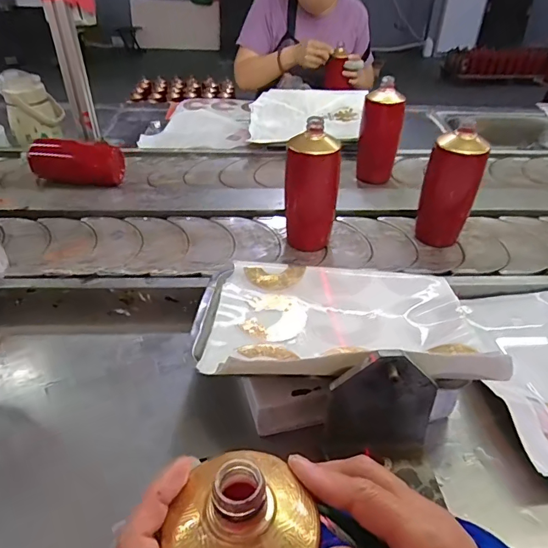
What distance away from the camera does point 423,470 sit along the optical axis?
1.370ft

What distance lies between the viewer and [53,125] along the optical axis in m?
1.04

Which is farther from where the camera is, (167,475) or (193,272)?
(193,272)

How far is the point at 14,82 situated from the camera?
969 millimetres

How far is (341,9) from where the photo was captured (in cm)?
141.9

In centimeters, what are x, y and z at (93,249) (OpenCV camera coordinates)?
(-29.4, -4.1, 71.1)

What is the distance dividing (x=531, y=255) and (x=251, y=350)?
51.5 centimetres

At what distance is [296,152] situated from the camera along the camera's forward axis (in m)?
0.63

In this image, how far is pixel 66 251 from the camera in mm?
699

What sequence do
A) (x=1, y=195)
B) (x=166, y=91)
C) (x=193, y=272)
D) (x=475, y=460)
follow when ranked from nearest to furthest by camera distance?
(x=475, y=460) → (x=193, y=272) → (x=1, y=195) → (x=166, y=91)

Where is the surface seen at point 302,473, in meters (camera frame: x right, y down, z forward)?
(0.015, 0.108, 0.235)

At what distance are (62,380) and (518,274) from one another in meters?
0.66

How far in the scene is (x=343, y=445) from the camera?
0.44 metres

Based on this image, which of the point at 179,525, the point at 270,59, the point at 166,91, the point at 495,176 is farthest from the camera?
the point at 166,91

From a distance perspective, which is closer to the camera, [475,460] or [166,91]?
[475,460]

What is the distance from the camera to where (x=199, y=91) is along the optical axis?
94.68 inches

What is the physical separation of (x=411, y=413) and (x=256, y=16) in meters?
1.36

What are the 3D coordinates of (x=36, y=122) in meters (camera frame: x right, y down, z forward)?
(-0.546, -0.349, 1.004)

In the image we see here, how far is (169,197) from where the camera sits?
82.1 centimetres

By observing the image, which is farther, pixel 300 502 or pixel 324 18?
pixel 324 18

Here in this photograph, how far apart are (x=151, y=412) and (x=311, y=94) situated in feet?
3.29

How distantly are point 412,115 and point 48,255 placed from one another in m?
1.17

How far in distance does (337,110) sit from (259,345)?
0.91 metres
